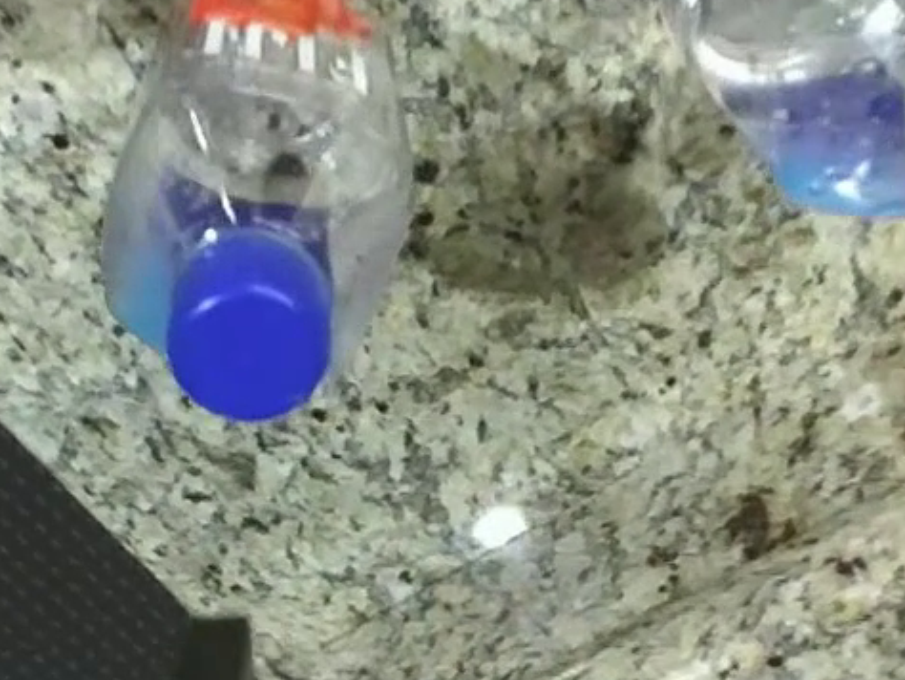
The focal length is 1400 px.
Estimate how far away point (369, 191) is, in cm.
31.7
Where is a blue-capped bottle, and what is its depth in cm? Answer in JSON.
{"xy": [266, 180], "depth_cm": 28.8}
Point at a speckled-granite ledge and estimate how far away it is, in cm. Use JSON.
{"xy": [766, 396], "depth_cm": 47.6}
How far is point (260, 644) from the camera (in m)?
0.53
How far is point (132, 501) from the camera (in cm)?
49.1
